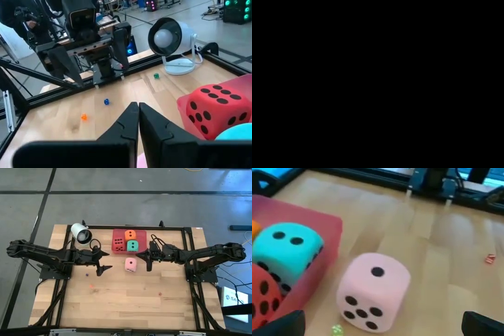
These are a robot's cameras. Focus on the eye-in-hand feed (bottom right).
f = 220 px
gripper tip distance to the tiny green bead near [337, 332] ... 0.192 m
